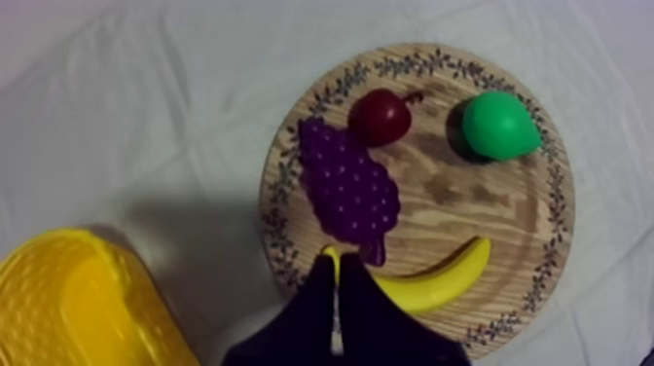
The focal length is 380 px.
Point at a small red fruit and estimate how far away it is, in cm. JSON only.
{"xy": [380, 113], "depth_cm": 31.9}
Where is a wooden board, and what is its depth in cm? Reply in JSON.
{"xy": [502, 201], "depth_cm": 35.6}
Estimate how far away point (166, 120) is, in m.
0.361
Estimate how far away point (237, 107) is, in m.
0.364
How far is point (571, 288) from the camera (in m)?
0.348
